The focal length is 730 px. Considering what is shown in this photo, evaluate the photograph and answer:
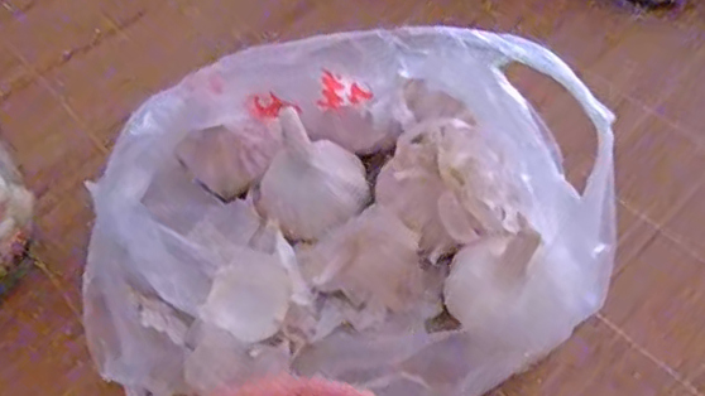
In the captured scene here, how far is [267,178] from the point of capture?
0.363 m

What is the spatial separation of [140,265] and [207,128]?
0.248ft

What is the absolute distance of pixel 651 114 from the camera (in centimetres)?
40.8

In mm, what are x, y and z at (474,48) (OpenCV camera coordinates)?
(50, -62, 302)

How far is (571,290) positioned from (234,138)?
179mm

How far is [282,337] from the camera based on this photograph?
323 millimetres

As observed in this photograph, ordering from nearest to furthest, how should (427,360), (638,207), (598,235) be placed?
(598,235) < (427,360) < (638,207)

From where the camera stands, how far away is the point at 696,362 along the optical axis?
328 mm

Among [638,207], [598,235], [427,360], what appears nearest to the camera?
[598,235]

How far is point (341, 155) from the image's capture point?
0.370 metres

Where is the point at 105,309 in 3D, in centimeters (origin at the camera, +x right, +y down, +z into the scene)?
(-11.6, 5.3, 34.4)

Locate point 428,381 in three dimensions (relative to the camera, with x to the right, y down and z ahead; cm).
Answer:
(3.3, 7.9, 31.5)

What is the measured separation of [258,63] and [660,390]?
237 mm

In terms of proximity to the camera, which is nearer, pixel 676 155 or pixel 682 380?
pixel 682 380

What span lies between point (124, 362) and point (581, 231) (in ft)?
0.689

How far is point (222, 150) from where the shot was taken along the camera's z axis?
37.2 cm

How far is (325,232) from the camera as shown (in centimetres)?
35.6

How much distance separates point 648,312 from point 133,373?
24.0 centimetres

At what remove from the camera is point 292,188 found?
35.4cm

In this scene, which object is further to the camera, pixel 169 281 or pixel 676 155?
pixel 676 155

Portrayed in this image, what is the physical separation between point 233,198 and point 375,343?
0.354ft

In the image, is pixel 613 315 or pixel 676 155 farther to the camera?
pixel 676 155

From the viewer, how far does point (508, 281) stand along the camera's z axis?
0.305 m
